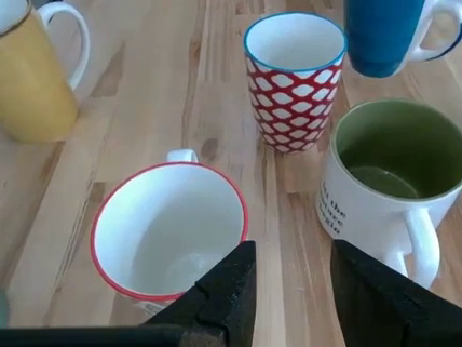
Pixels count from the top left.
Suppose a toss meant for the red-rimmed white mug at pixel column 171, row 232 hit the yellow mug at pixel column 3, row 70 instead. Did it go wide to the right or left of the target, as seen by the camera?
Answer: Left.
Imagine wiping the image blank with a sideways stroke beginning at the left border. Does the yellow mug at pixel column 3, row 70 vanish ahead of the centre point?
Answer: Yes.
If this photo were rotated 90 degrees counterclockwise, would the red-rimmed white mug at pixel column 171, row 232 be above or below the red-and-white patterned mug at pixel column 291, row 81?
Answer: Below.
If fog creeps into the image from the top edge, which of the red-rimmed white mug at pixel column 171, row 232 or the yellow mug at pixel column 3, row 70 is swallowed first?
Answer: The yellow mug.
